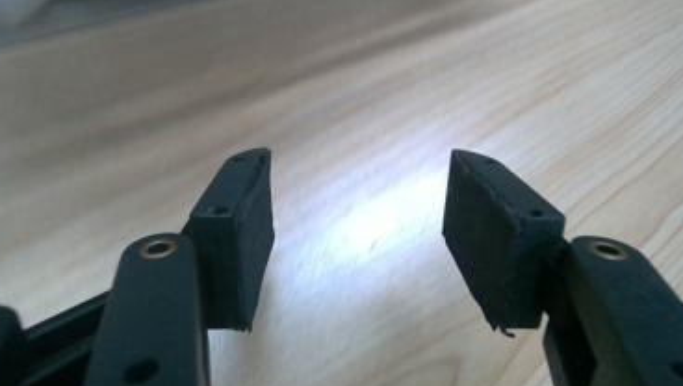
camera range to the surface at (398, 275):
5 in.
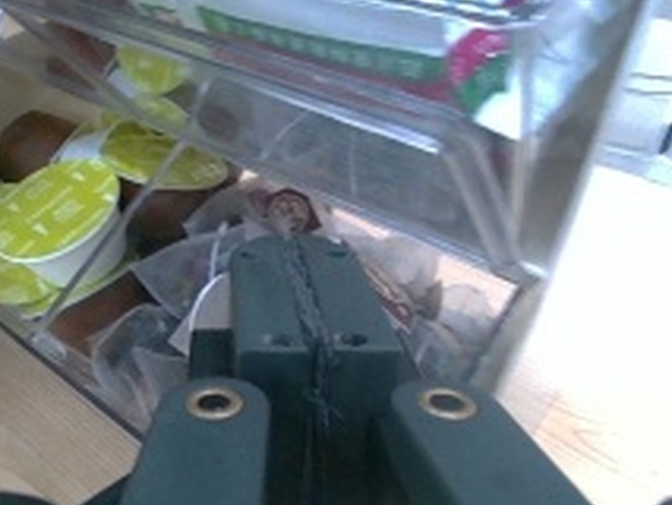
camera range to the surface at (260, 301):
4 in.
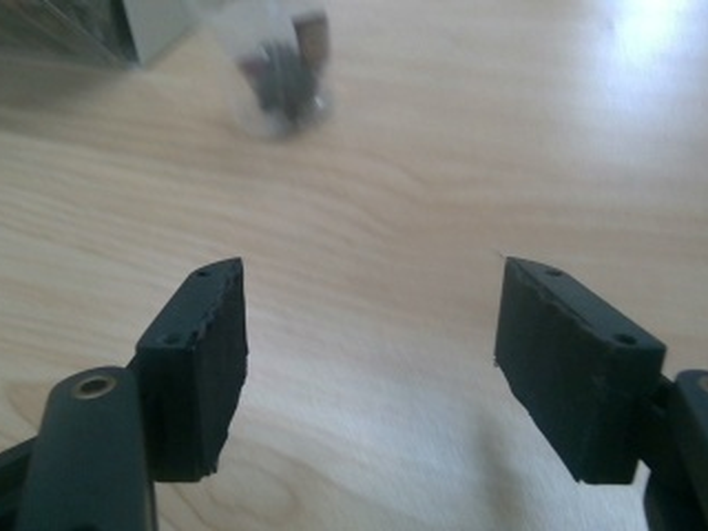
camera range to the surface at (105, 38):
10 in.
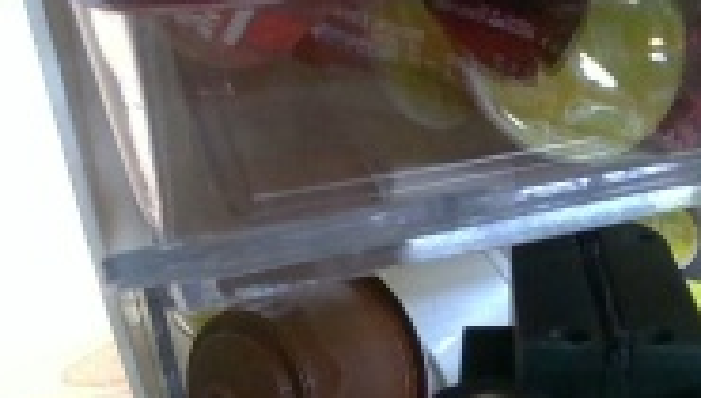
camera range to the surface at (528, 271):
4 in.
